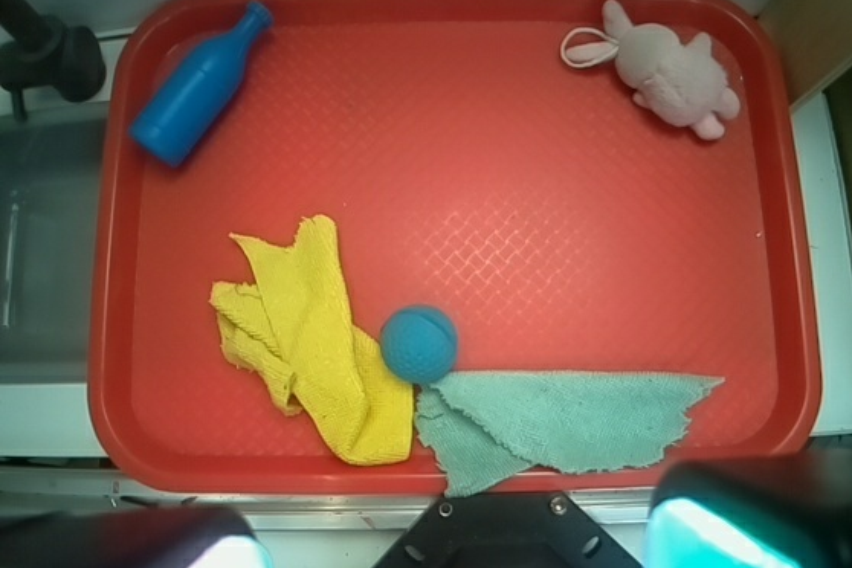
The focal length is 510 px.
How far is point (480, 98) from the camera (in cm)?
30.4
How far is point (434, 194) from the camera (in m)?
0.299
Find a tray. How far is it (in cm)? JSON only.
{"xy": [504, 158], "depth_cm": 30.2}
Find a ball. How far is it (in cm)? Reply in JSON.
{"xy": [419, 342], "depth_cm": 25.8}
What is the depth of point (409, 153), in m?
0.300
